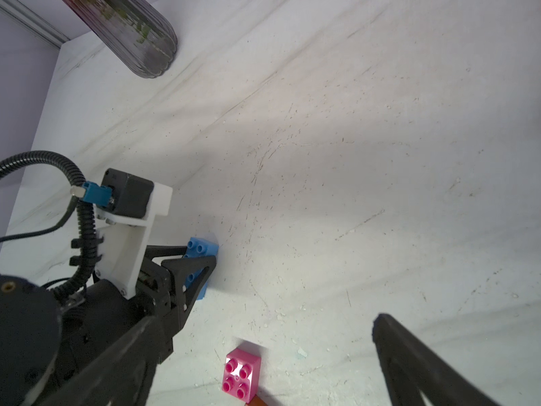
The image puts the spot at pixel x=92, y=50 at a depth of 21.1 in.
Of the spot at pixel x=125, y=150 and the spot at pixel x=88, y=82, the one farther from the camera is the spot at pixel x=88, y=82.
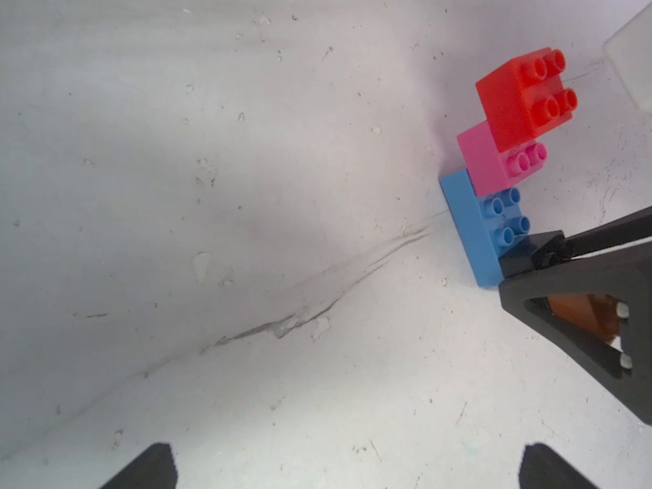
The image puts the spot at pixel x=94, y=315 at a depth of 4.9 in.
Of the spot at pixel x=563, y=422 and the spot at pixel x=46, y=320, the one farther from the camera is the spot at pixel x=563, y=422.
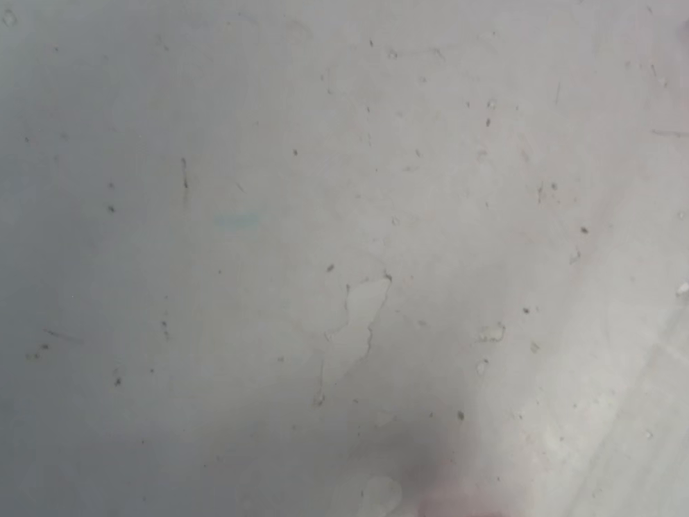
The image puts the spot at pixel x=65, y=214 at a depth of 5.8 in.
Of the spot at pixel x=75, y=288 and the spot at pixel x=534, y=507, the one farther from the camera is the spot at pixel x=75, y=288.
